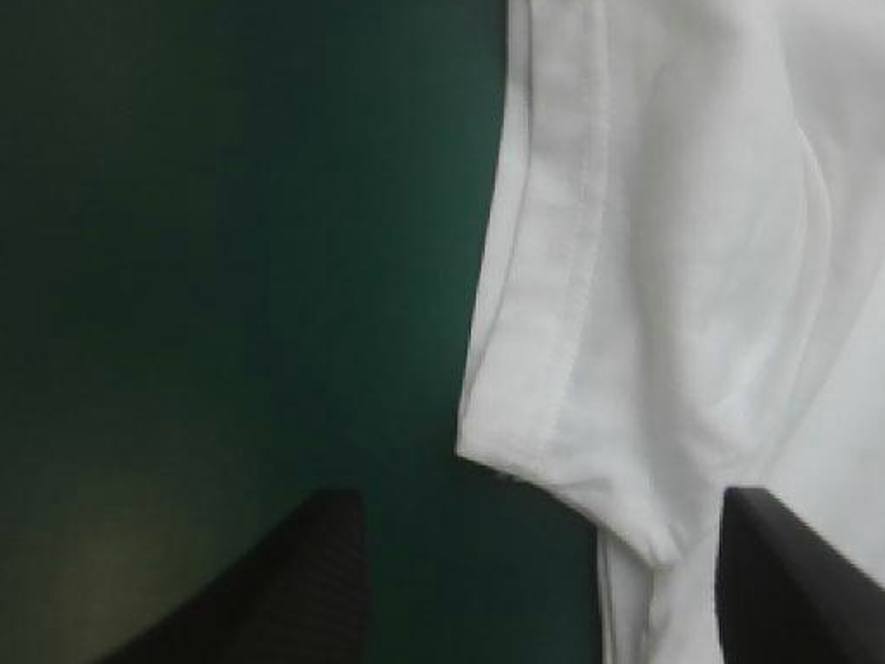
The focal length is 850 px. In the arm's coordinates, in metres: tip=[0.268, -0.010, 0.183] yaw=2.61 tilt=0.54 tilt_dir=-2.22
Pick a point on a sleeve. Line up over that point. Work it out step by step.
Sleeve: pixel (687, 244)
Going straight down, the gripper lands at: (520, 512)
Gap right in the image ≈ 0.043 m
Gap up in the image ≈ 0.066 m
Image right, in the arm's axes = (cos(yaw), sin(yaw)) = (cos(2.61), sin(2.61)) = (-0.862, 0.507)
Image up, in the arm's axes = (-sin(yaw), cos(yaw)) = (-0.507, -0.862)
Move = gap right · image right + gap up · image up = 0.043 · (-0.862, 0.507) + 0.066 · (-0.507, -0.862) = (-0.071, -0.035) m
Target = tip + move = (0.268, -0.010) + (-0.071, -0.035) = (0.197, -0.045) m
Length of the move = √((-0.071)² + (-0.035)²) = 0.079 m
Lined up before moving (within 0.02 m)? 0.079 ≥ 0.02, so no
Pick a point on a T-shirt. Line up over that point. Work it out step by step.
T-shirt: pixel (790, 261)
Going straight down, the gripper lands at: (520, 512)
Gap right in the image ≈ 0.072 m
Gap up in the image ≈ 0.063 m
Image right, in the arm's axes = (cos(yaw), sin(yaw)) = (cos(2.61), sin(2.61)) = (-0.862, 0.507)
Image up, in the arm's axes = (-sin(yaw), cos(yaw)) = (-0.507, -0.862)
Move = gap right · image right + gap up · image up = 0.072 · (-0.862, 0.507) + 0.063 · (-0.507, -0.862) = (-0.094, -0.018) m
Target = tip + move = (0.268, -0.010) + (-0.094, -0.018) = (0.174, -0.028) m
Length of the move = √((-0.094)² + (-0.018)²) = 0.096 m
Lined up before moving (within 0.02 m)? 0.096 ≥ 0.02, so no
